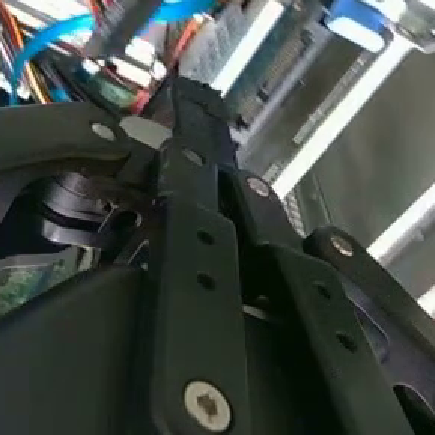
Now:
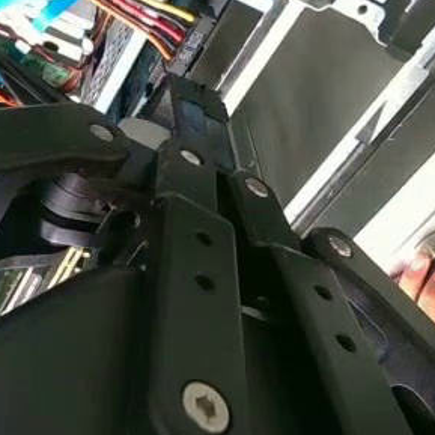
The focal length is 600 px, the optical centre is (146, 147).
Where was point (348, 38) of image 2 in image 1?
[428, 75]
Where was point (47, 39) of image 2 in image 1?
[113, 62]
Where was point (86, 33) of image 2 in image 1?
[157, 59]
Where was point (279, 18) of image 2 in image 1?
[381, 57]
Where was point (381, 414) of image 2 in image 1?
on the gripper
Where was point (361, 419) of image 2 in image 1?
on the gripper
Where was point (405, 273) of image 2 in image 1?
out of view
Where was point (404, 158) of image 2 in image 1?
out of view
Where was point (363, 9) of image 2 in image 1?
out of view
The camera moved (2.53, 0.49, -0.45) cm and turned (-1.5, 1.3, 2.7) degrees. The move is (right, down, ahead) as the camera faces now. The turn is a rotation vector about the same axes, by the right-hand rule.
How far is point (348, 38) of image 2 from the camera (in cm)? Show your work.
Same point in image 1: (428, 75)
Lens distortion: small
Corrected for the turn = (428, 75) rotated by (1.5, -1.3, -2.7) degrees = (409, 47)
Shift in x = 409 - 348 = 61 px
Pixels from centre = 409 - 146 = 263 px
Depth = (focal length * move right - pixels from centre * move ahead) / shift = (600 * 2.53 - 263 * (-0.45)) / 61 = (1518 - (-118.35)) / 61 = 1636.35 / 61 = 26.8 cm
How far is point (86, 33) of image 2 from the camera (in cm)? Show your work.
Same point in image 1: (157, 59)
Lens distortion: small
Corrected for the turn = (157, 59) rotated by (1.5, -1.3, -2.7) degrees = (139, 43)
Shift in x = 139 - 86 = 53 px
Pixels from centre = 139 - 146 = -7 px
Depth = (focal length * move right - pixels from centre * move ahead) / shift = (600 * 2.53 - (-7) * (-0.45)) / 53 = (1518 - 3.15) / 53 = 1514.85 / 53 = 28.6 cm
